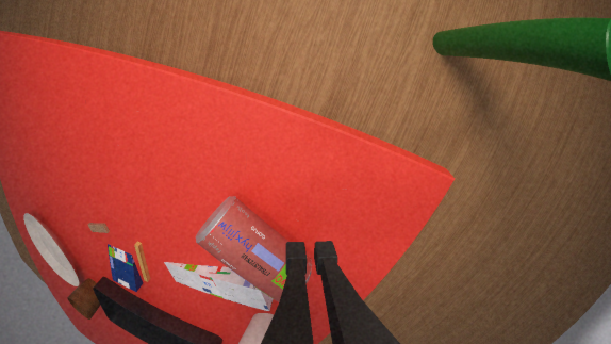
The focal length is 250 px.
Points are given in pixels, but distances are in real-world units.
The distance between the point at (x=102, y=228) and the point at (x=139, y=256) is 9.0cm.
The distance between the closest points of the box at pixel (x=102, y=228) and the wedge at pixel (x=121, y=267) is 3.2cm.
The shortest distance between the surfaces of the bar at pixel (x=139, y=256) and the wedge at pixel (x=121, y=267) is 2.0cm.
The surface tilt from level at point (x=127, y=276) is 18 deg.
